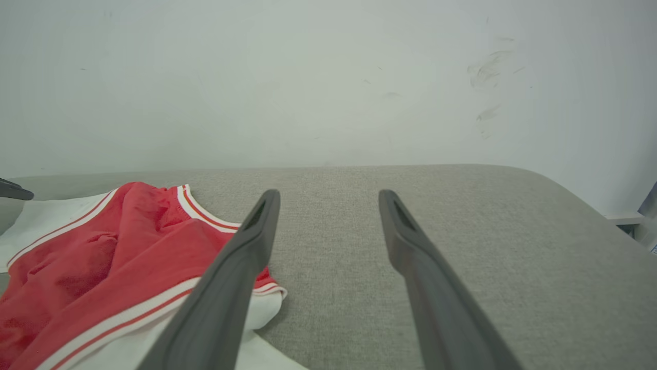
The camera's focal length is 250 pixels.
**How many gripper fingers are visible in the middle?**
Two

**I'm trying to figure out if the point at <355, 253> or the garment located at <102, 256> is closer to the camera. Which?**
The garment located at <102, 256>.

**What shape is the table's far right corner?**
The far right corner is rounded.

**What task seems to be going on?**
Handling or folding a garment

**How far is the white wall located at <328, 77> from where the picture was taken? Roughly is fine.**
0.50 metres.

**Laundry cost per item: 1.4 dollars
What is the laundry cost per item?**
The laundry cost per item is 1.4 dollars.

